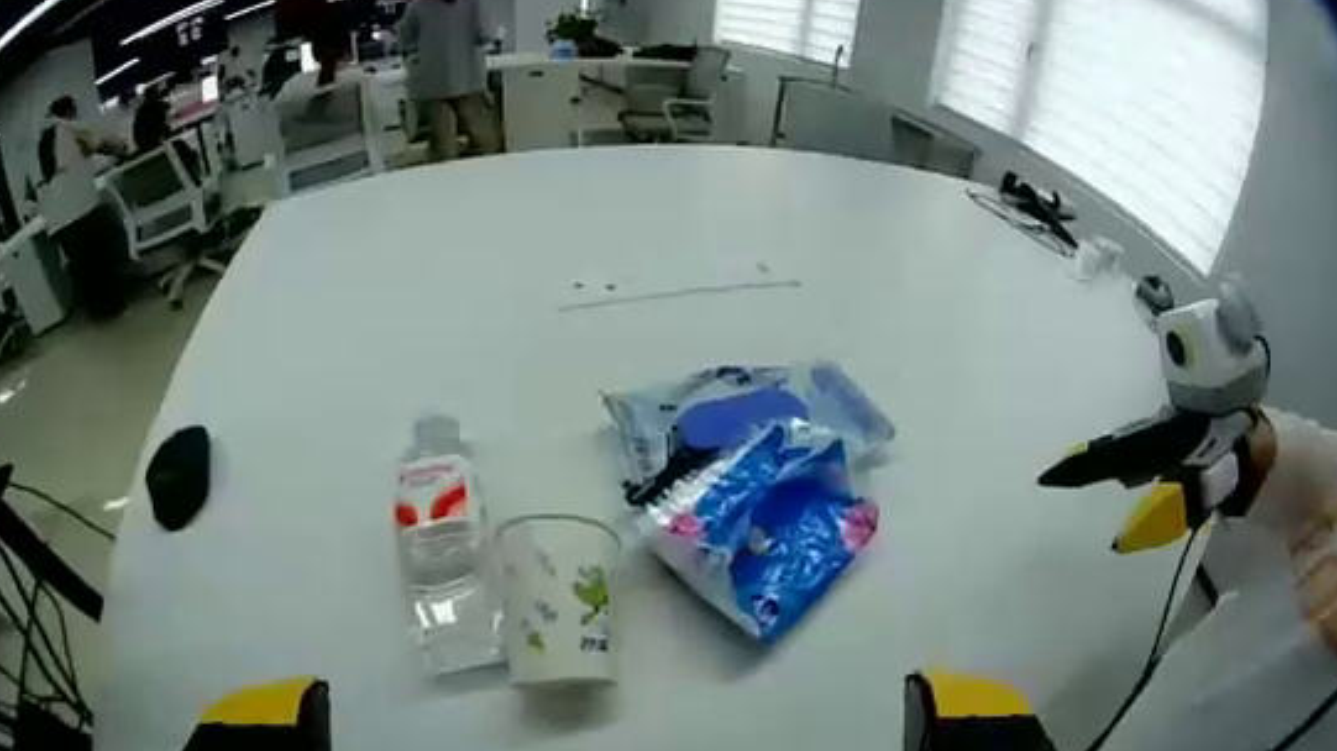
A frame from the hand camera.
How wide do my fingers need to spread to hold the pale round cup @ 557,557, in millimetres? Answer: 49 mm.
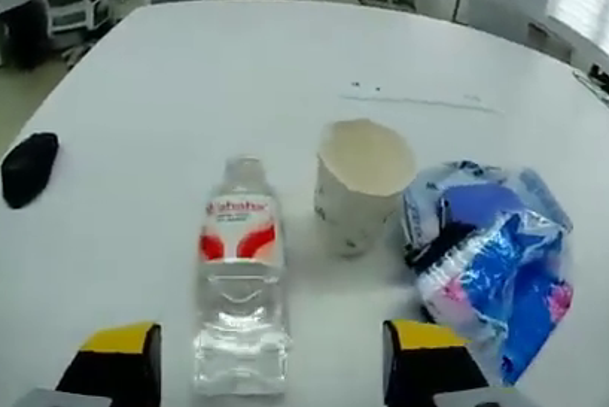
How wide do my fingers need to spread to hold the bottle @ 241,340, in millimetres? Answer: 46 mm.
